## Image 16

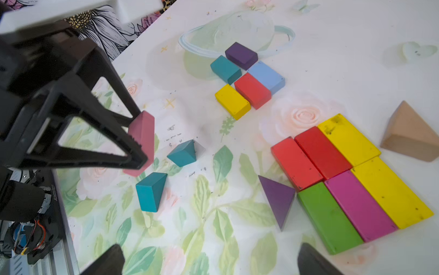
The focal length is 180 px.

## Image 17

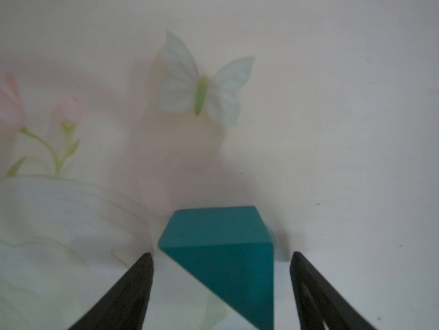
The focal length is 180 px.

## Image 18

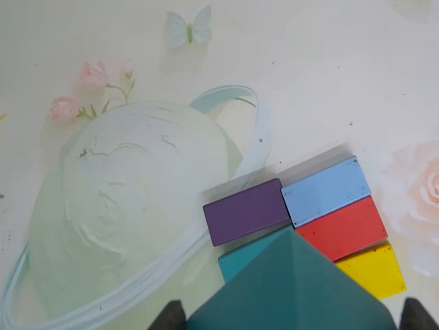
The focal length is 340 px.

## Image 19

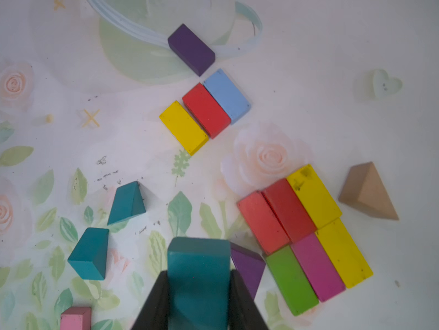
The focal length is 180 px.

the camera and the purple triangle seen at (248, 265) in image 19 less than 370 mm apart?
Yes
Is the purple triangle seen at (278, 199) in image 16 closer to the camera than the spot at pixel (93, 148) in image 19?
Yes
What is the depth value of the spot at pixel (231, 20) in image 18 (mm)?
296 mm
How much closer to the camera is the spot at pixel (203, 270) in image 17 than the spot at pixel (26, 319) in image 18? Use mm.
268 mm
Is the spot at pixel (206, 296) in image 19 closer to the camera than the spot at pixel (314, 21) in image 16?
Yes
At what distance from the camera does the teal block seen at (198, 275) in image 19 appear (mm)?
81 mm
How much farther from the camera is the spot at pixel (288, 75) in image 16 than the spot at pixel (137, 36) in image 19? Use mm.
51 mm
